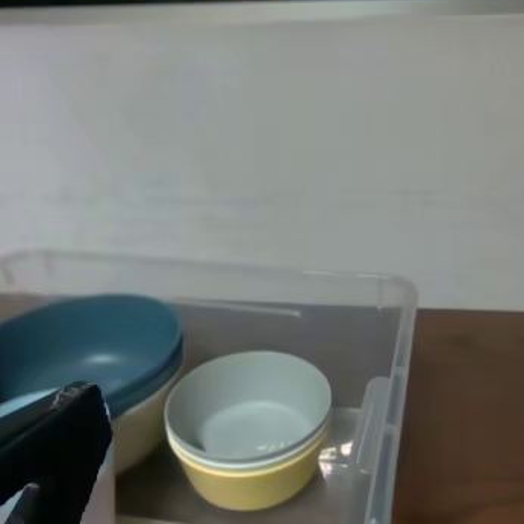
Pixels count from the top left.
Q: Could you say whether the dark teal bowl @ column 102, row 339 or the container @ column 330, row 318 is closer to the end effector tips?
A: It would be the container.
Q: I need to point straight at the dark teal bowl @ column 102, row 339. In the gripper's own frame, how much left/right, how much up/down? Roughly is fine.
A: Move the gripper 20 centimeters to the left and 18 centimeters down.
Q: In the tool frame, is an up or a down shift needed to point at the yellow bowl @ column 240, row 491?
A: In the tool frame, pointing straight at the yellow bowl @ column 240, row 491 requires the gripper to move down.
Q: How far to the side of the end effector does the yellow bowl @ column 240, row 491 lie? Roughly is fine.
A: Approximately 6 centimeters to the left.
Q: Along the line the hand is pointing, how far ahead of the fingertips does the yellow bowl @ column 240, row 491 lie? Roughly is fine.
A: The yellow bowl @ column 240, row 491: 15 centimeters.
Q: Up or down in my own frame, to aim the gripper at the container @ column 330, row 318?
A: In gripper coordinates, the vertical direction toward the container @ column 330, row 318 is down.
